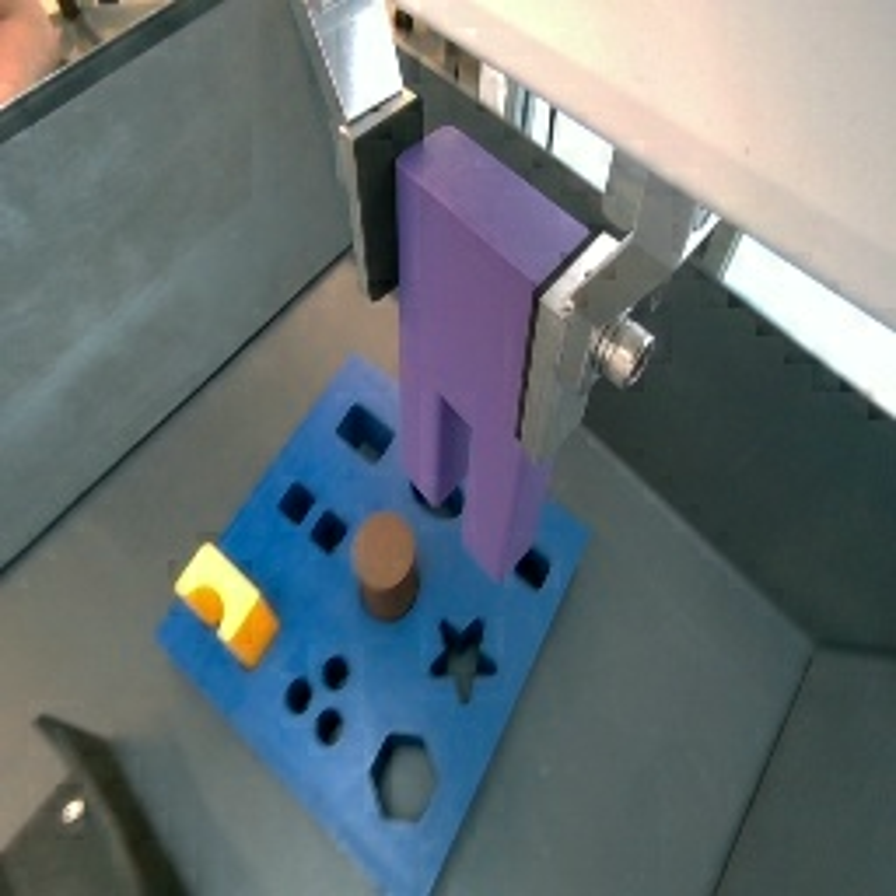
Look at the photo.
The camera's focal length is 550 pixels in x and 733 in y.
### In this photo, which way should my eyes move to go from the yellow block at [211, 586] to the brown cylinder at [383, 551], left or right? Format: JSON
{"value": "right"}

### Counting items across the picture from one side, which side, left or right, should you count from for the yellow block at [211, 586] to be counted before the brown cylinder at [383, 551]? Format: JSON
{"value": "left"}

